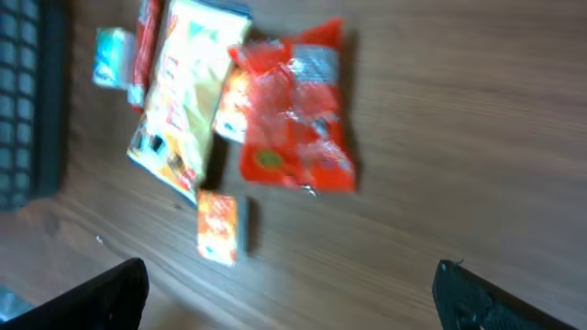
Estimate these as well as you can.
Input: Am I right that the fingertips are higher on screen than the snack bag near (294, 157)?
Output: No.
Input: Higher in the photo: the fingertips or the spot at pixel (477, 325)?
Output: The fingertips.
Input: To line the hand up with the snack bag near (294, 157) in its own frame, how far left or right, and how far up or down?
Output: 0.3 cm right / 3.7 cm down.
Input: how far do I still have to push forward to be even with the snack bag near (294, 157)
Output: 18.2 cm forward.
